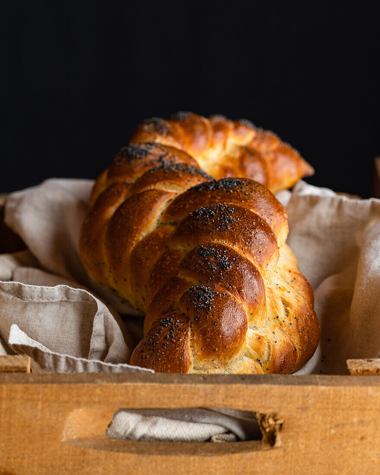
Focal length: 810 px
**Estimate the camera's range to the cut-out handle slot at (172, 430). Measure in cm. No need to be exact.**
Estimated at 44 centimeters.

**Estimate the physical length of the cut-out handle slot at (172, 430) from the picture. Measure in cm. No need to be exact.**
12 centimeters.

**From this vantage point, how far off is the golden brown bread at (199, 266) in cm? No need to be exact.**
Roughly 48 centimeters from the viewpoint.

**Looking at the picture, what's the actual width of the golden brown bread at (199, 266) in cm? No need to be exact.**
Best guess: 13 centimeters.

